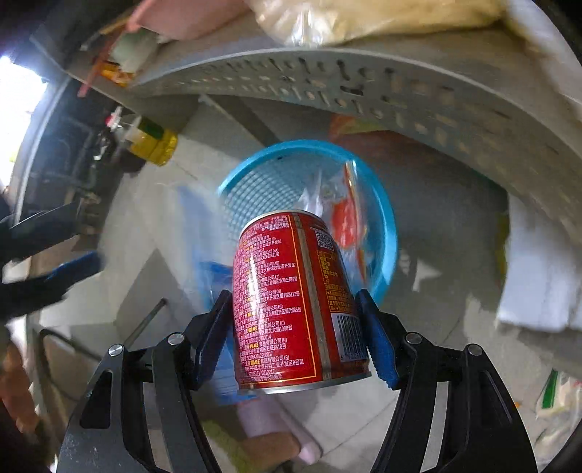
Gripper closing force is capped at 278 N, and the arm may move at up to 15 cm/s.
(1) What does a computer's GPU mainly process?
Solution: Graphics
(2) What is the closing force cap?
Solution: The closing force is capped at 278 N.
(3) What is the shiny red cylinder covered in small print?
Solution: A can
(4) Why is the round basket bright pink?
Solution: It isn't pink; it's blue.
(5) Please work out how wide the red can at pixel x=291, y=302 is. Tell me briefly.
Solution: About 2.2 in across.
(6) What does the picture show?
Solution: A black gripper holds a can above a round blue basket on a tiled floor, beside a perforated metal shelf.
